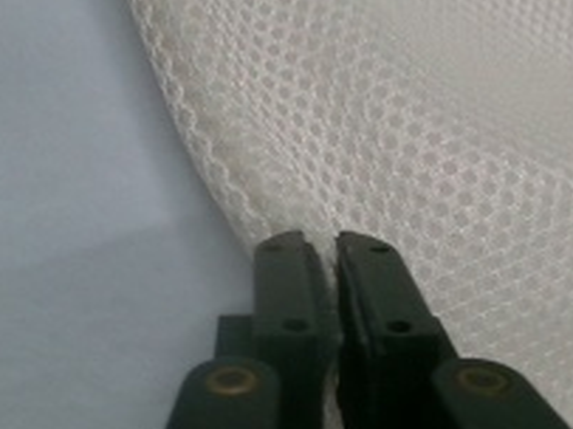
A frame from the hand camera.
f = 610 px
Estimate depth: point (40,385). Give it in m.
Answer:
It's about 0.114 m away.
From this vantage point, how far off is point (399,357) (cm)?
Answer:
Somewhere near 7.5 cm.
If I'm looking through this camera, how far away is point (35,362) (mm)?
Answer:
It's roughly 115 mm from the lens.
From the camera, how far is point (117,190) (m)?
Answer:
About 0.131 m.
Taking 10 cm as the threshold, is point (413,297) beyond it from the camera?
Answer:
No.
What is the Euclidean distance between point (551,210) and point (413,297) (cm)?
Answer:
Roughly 8.0 cm.
